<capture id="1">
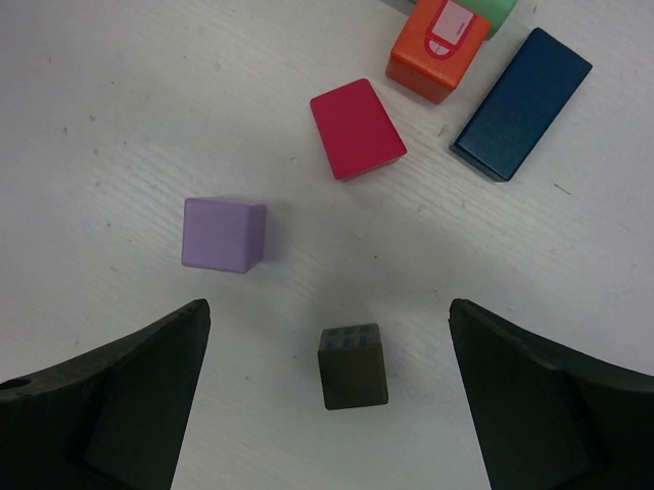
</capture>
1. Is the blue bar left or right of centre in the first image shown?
Right.
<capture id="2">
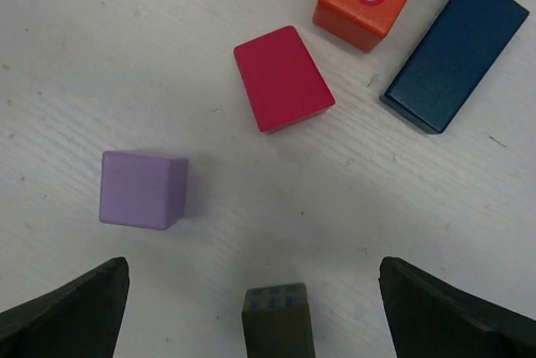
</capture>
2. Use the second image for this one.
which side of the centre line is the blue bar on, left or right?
Right.
